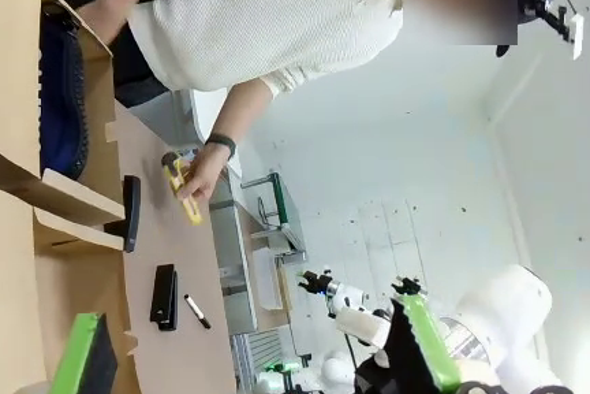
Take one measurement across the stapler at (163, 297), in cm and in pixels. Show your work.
Physical size ≈ 12.1 cm
Edges: (162, 330), (166, 264)
Size in pixels = √((166 - 162)² + (330 - 264)²) = 66 px
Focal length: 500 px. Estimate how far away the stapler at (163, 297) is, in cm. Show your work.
Distance from the camera = focal length · physical size / size in pixels = 500 · 12.1 / 66 = 91.7 cm
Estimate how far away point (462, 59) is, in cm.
329.1
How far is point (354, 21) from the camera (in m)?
0.880
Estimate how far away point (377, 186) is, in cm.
378.7
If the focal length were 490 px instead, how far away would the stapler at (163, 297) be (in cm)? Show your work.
Distance from the camera = focal length · physical size / size in pixels = 490 · 12.1 / 66 = 89.8 cm
